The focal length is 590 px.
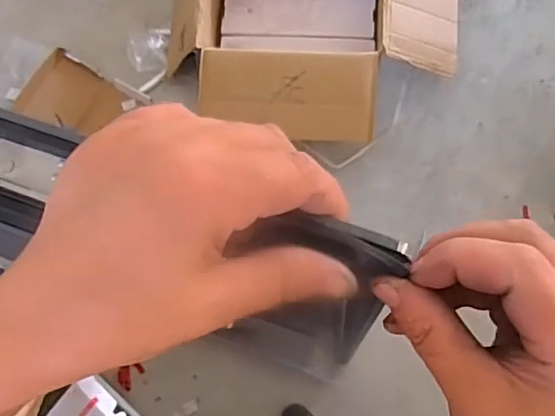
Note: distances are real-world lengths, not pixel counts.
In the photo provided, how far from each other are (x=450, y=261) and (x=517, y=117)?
57.62 inches

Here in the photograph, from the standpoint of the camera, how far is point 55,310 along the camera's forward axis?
7.47 inches

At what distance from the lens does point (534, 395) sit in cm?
21.4

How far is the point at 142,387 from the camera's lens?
1399 mm

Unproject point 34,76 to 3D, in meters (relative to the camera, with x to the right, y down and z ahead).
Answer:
(-0.654, -0.356, 1.601)

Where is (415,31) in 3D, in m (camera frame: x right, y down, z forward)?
(0.351, -0.445, 1.466)

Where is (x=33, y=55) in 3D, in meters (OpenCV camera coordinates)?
(-0.686, -0.430, 1.674)

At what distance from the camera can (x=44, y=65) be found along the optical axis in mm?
1598

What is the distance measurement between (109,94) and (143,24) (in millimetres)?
227

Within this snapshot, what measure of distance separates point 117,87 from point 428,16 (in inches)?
33.59

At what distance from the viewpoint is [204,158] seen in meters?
0.198

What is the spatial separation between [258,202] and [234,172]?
1.5cm

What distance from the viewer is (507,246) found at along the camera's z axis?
20.7 centimetres

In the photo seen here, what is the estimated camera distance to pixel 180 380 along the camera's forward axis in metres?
1.413

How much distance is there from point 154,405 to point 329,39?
3.512 feet

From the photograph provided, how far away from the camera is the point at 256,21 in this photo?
5.392 feet

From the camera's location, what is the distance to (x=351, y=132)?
1380 millimetres

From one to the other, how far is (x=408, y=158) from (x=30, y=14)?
118.5 cm
